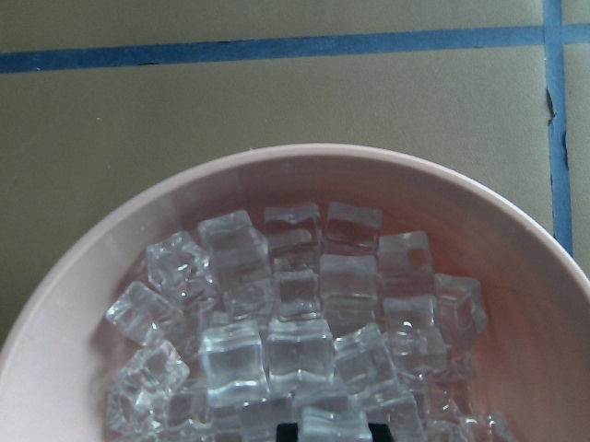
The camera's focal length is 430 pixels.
Input: How wide do my fingers need to spread to hold the ice at 300,349 (m)? Leave out the unit.
Output: 0.025
